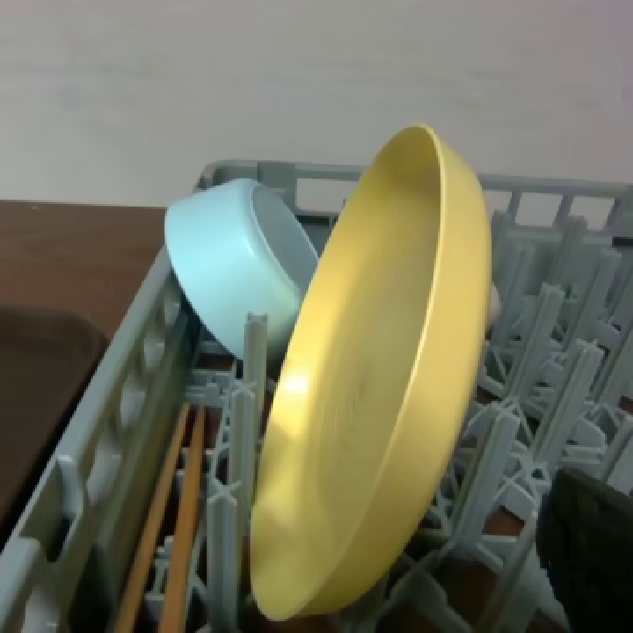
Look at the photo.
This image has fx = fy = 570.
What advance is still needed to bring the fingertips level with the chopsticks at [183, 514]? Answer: Approximately 12.7 centimetres.
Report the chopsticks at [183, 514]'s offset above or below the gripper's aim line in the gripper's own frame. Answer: Down 12.0 centimetres.
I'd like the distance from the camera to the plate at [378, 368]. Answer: Approximately 24.2 centimetres.
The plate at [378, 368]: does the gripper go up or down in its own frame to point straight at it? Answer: Down.
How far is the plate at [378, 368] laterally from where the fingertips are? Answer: Right 5.3 centimetres.
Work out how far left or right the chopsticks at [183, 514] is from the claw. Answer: Left 3.2 centimetres.
